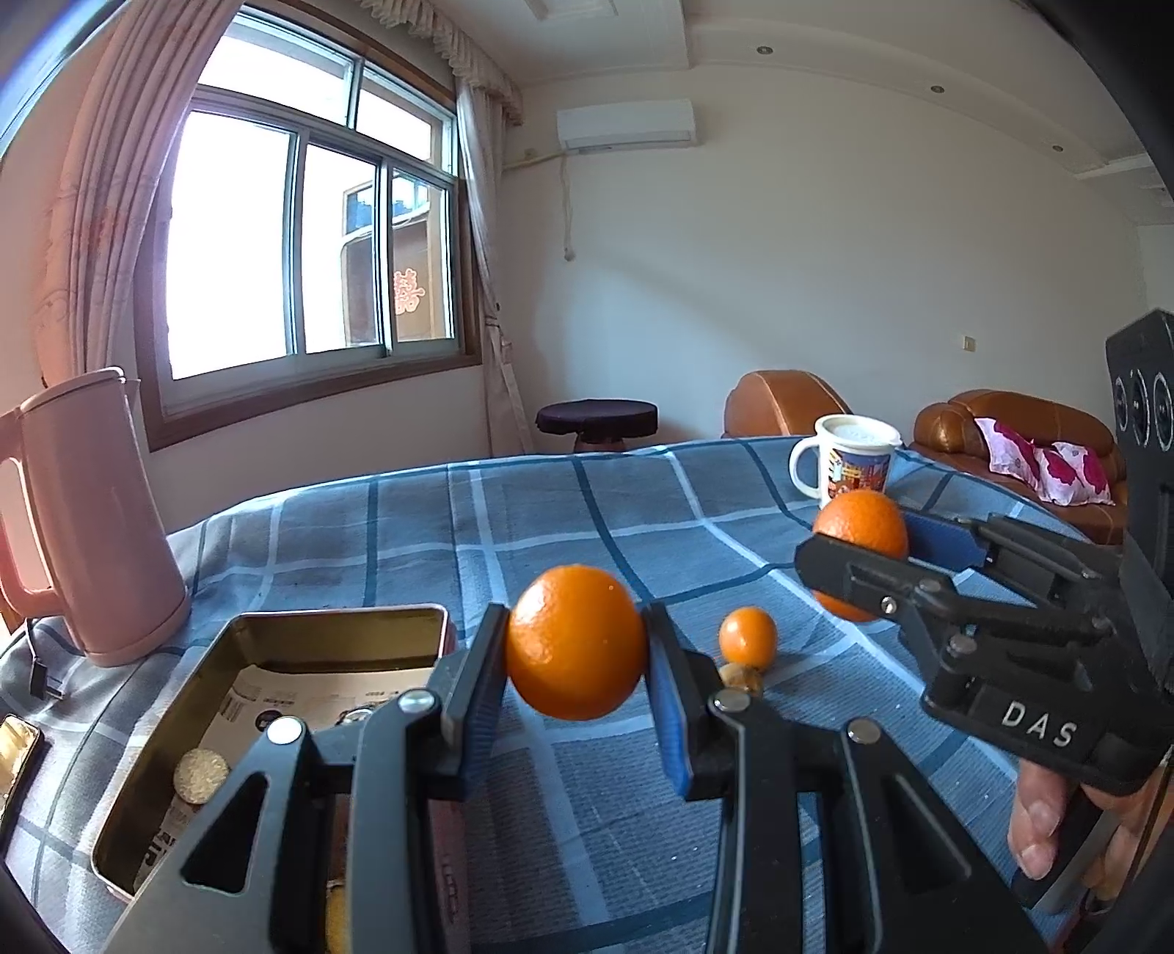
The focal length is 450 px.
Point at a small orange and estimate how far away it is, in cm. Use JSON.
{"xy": [577, 643], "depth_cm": 9.6}
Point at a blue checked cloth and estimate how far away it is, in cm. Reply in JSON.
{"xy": [585, 849], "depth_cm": 13.6}
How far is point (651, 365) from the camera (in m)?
2.438
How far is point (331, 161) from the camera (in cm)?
114.9
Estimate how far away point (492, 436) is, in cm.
250.2
